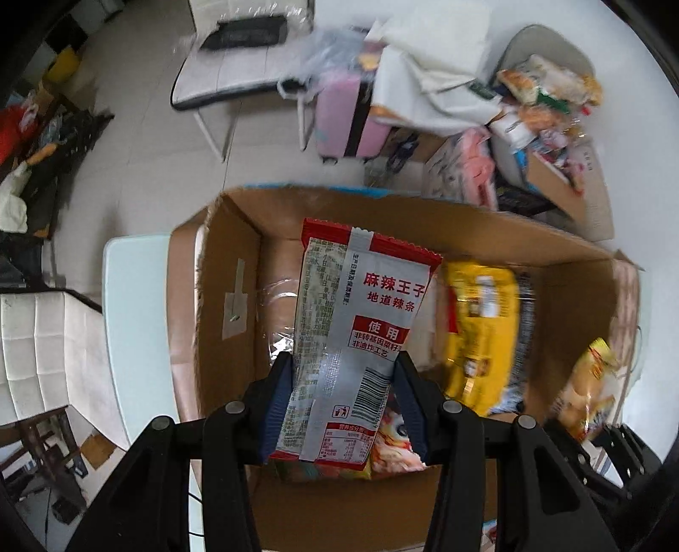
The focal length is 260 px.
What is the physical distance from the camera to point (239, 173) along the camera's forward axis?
0.90 m

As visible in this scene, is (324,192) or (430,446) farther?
(324,192)

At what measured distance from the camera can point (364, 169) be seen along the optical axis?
37.46 inches

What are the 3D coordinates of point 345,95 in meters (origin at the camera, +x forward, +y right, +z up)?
(0.520, 0.010, 0.477)

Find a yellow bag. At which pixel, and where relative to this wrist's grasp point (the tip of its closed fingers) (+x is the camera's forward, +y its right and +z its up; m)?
(480, 336), offset (0.066, 0.118, -0.006)

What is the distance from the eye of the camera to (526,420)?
6.0cm

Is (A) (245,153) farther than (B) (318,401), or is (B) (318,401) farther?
(A) (245,153)

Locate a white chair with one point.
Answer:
(238, 72)

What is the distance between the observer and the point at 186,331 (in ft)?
0.71

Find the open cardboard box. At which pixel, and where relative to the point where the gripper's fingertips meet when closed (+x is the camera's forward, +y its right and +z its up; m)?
(221, 297), offset (0.010, -0.070, 0.029)

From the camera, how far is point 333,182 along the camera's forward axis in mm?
938

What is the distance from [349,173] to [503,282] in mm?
869

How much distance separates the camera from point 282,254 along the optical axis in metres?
0.22

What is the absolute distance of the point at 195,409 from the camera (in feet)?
0.71

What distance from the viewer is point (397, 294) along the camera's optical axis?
0.10 meters

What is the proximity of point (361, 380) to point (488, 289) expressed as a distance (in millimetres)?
158

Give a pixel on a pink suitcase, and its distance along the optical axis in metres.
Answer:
(348, 123), 0.649 metres

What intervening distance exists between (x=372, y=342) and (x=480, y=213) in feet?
0.31

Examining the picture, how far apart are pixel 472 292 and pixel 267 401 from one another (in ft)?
0.62

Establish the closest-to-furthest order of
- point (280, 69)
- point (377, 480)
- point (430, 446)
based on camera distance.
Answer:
point (430, 446) → point (377, 480) → point (280, 69)

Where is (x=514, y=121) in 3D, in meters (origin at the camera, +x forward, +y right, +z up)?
(0.513, 0.500, 0.481)
